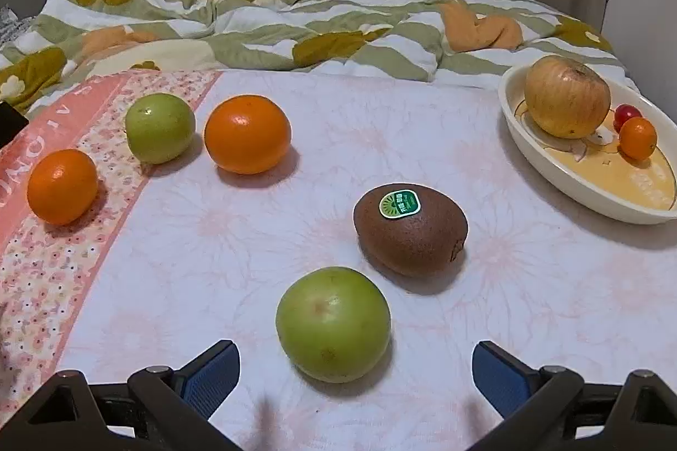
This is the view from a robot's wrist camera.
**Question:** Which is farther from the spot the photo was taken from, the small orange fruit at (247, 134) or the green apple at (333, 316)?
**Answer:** The small orange fruit is farther.

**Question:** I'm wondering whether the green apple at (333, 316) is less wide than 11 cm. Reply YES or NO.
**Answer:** YES

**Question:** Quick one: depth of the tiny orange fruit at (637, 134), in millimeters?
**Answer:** It's roughly 277 mm from the lens.

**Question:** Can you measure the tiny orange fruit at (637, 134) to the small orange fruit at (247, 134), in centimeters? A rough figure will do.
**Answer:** Best guess: 31 cm.

